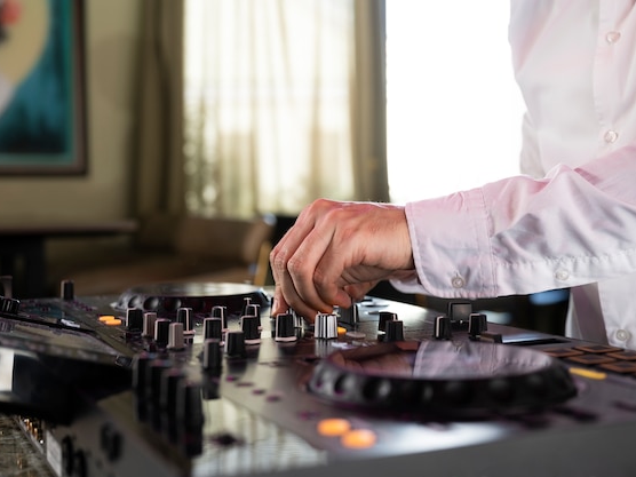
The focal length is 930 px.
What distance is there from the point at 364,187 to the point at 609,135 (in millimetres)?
3792

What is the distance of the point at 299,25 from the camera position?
4938 mm

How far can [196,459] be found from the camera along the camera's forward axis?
1.49 ft

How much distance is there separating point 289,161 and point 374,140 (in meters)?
0.49

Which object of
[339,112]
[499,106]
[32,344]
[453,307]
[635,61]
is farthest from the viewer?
[339,112]

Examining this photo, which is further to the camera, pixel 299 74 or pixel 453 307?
pixel 299 74

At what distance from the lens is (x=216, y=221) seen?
421cm

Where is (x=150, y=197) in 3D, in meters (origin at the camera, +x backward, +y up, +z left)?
(-5.17, 0.23, 0.93)

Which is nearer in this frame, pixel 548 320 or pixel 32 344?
pixel 32 344

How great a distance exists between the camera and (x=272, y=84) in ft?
16.4

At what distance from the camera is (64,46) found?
5006 mm

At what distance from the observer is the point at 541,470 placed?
1.61 feet

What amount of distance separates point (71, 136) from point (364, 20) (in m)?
1.70

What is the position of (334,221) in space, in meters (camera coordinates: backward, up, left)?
(-0.82, 0.02, -0.01)

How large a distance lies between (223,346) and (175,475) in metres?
0.29

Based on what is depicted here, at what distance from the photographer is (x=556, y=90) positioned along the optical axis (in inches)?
46.2

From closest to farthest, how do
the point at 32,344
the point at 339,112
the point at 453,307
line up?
the point at 32,344 < the point at 453,307 < the point at 339,112

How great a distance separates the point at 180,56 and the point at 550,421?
15.5 feet

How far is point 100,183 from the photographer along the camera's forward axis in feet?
17.1

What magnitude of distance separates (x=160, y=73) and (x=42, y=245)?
4.65 ft

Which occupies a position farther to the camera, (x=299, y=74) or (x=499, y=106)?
(x=299, y=74)

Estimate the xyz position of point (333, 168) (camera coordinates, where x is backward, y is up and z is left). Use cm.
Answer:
(-497, 37, -8)

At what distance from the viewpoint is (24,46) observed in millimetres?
4910
